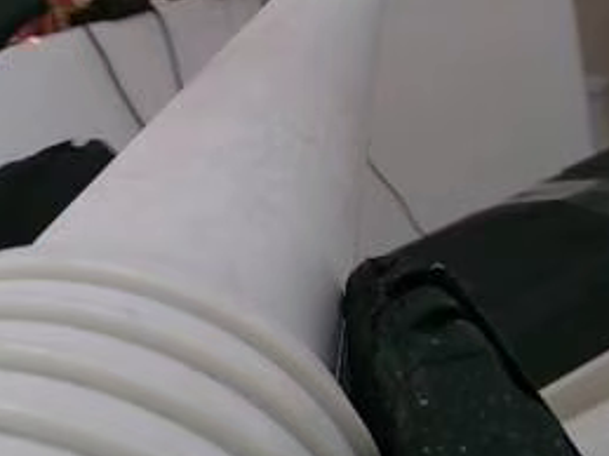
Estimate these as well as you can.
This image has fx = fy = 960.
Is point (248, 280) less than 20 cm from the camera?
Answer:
yes
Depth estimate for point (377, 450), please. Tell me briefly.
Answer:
6.9 cm or so.
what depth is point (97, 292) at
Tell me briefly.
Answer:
That's 6.5 cm.
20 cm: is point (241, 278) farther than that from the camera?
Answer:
no
